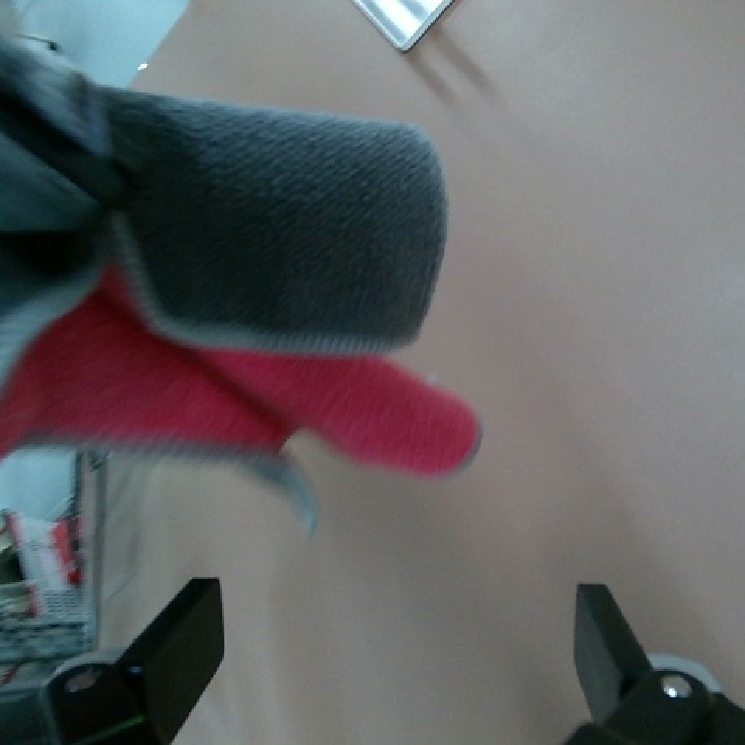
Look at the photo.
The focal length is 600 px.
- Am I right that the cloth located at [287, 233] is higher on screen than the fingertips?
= yes
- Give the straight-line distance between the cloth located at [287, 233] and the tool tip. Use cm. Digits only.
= 9.9
